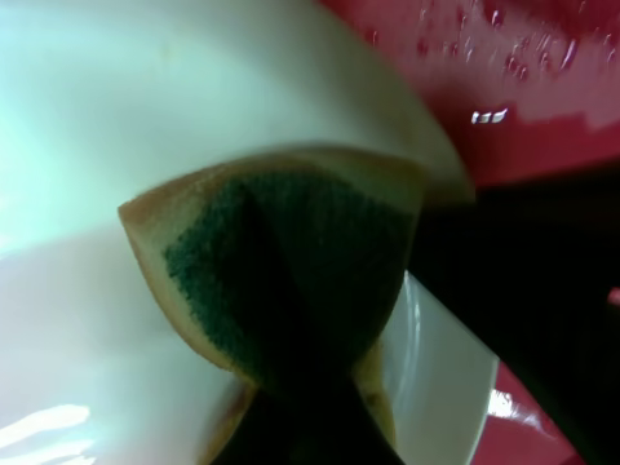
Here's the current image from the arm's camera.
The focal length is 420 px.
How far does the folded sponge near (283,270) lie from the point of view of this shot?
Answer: Around 2.8in.
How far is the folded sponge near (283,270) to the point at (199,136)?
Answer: Around 1.2in.
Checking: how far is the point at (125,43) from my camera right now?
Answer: Around 2.8in.
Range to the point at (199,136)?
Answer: Around 3.2in.
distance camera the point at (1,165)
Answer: Around 2.9in.
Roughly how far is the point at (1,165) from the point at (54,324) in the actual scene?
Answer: Around 1.3in.
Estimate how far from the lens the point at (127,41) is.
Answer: Around 2.8in.
